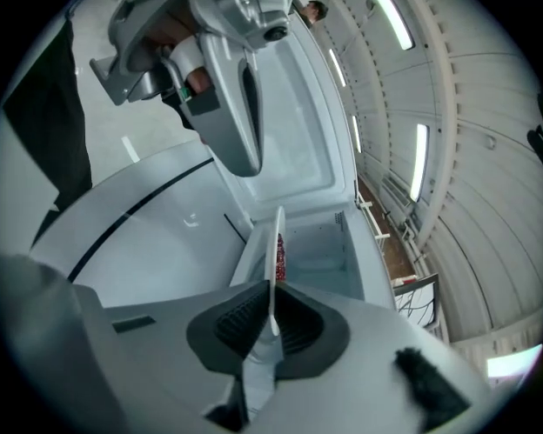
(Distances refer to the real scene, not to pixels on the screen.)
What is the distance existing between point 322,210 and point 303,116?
16.8cm

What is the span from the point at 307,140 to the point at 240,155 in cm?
13.8

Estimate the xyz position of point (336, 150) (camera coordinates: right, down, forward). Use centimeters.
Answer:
(9.9, -10.2, 17.6)

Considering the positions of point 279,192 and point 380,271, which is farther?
point 279,192

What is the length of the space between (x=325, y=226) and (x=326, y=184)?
3.51 inches

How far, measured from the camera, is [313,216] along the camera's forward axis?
0.253m

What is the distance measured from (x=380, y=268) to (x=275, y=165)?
230 millimetres

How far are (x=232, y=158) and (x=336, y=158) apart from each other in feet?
0.527

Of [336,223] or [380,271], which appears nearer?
[380,271]

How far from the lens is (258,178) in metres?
0.257

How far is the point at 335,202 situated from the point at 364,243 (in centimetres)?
8.9

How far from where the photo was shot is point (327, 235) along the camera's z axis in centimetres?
28.0

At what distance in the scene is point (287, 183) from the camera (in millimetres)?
239

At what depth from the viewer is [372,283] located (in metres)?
0.130

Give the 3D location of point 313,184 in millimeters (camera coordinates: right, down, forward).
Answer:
(75, -57, 225)

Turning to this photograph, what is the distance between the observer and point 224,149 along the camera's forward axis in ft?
0.328

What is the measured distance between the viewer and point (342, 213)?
231 millimetres

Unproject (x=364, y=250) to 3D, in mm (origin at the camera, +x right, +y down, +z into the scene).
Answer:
(133, 48, 164)

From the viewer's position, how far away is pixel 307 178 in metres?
0.223

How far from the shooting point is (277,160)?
22.4 centimetres
